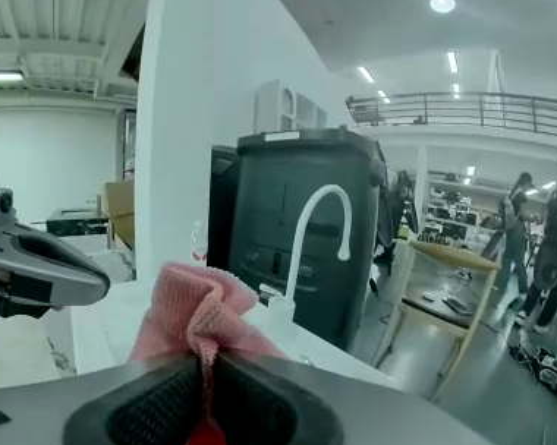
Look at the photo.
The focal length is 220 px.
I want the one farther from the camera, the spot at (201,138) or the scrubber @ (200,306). spot at (201,138)
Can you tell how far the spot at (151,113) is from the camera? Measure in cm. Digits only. 61.7
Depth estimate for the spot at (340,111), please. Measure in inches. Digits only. 147.5
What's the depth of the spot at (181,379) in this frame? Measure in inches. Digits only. 2.7
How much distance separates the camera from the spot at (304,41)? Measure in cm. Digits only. 285.7
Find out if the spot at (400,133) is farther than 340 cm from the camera Yep.
